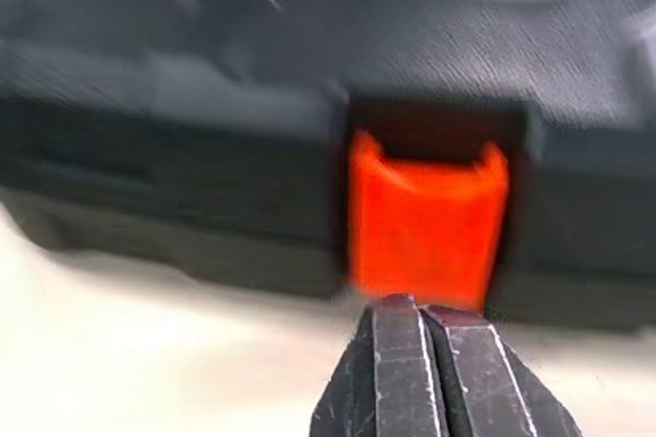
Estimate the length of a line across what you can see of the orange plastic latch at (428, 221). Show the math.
Real size ≈ 3.0 cm
Endpoints: (349, 215), (500, 228)
Size in pixels = √((500 − 349)² + (228 − 215)²) = 152 px
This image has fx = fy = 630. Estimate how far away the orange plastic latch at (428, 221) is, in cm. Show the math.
Distance = focal length × real size ÷ size in pixels = 630 × 3.0 ÷ 152 = 12.4 cm
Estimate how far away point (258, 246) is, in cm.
13.9
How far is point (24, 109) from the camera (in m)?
0.12
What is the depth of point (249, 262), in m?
0.15
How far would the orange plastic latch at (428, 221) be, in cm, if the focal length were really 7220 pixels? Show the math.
Distance = focal length × real size ÷ size in pixels = 7220 × 3.0 ÷ 152 = 142.5 cm
